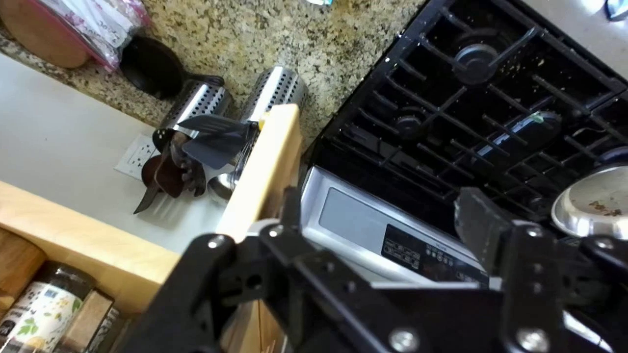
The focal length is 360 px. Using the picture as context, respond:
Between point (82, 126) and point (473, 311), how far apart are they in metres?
0.910

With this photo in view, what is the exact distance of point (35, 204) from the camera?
1.333 ft

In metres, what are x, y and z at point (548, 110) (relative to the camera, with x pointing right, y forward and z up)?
(0.462, 0.716, 0.134)

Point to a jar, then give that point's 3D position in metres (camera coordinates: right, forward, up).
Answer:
(43,314), at (-0.327, 0.433, -0.165)

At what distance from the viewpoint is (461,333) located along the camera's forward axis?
0.264 ft

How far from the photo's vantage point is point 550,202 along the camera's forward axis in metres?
0.889

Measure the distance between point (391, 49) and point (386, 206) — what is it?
364 mm

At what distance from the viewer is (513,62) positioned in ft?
2.182

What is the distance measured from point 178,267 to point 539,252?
4.17 inches

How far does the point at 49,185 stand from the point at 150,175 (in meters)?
0.184

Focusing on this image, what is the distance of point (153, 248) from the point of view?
0.440m

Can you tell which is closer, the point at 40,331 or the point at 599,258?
the point at 599,258

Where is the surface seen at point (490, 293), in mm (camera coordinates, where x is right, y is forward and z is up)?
(47, 96, -31)

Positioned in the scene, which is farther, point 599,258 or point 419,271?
point 419,271

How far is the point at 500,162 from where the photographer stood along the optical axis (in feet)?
2.760

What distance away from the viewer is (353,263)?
2.533 ft

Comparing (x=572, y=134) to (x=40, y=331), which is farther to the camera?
(x=572, y=134)

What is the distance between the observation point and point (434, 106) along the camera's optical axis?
75.2 cm
